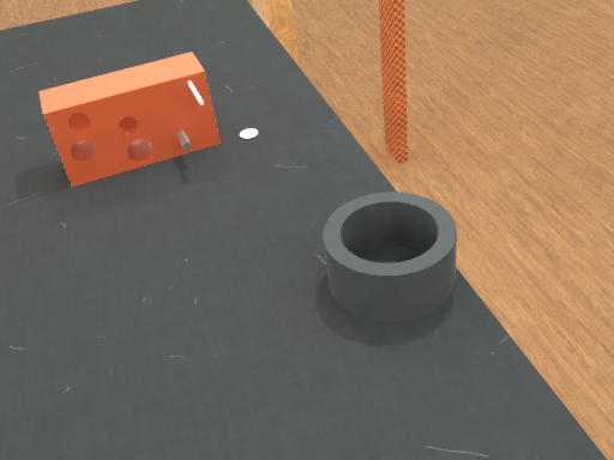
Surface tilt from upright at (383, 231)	0°
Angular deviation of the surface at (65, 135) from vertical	0°
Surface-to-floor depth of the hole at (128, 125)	0.9 cm
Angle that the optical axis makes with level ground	38°
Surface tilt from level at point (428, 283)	90°
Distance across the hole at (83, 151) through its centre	2.5 cm
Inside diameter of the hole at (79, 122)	2.1 cm
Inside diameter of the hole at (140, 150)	2.7 cm
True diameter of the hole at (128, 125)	1.9 cm
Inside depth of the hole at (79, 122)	0.8 cm
